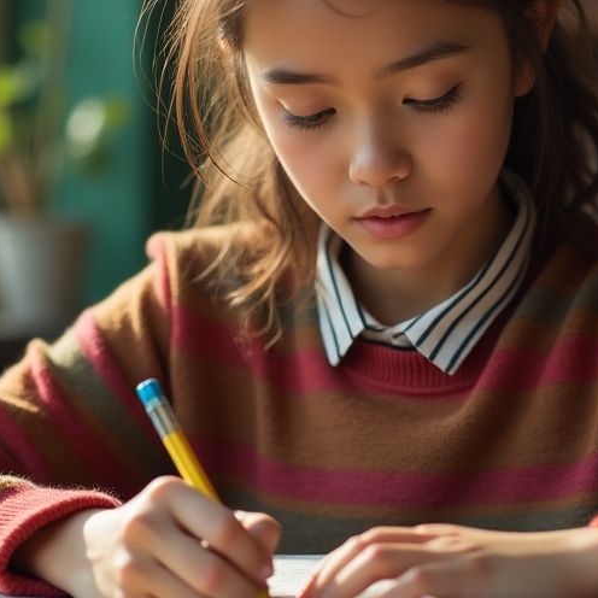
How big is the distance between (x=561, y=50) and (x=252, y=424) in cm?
39

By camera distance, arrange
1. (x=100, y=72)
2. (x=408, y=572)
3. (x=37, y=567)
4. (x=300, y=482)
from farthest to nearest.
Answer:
1. (x=100, y=72)
2. (x=300, y=482)
3. (x=37, y=567)
4. (x=408, y=572)

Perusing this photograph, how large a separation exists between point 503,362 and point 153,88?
40.6 inches

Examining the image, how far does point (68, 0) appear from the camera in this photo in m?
2.26

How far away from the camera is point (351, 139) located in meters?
1.15

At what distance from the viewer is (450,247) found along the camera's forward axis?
4.49ft

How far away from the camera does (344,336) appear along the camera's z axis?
134cm

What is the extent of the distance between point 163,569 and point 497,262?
50 centimetres

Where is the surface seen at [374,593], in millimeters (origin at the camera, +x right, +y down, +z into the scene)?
(37, 145, 872)

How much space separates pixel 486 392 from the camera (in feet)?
4.22

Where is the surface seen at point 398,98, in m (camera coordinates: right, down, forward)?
(0.06, -0.13, 1.14)

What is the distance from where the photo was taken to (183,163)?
2.28m

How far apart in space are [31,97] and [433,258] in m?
1.08

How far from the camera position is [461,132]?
1.15 metres

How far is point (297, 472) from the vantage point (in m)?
1.32

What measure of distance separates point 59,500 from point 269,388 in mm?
341

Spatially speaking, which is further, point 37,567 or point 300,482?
point 300,482

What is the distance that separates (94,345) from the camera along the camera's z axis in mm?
1366

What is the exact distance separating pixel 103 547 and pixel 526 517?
0.39 metres

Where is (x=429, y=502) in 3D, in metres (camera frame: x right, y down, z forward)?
(0.09, 0.15, 1.27)

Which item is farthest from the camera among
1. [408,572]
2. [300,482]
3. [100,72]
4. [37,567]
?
[100,72]

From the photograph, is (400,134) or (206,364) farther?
(206,364)

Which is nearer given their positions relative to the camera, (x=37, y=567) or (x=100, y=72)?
(x=37, y=567)
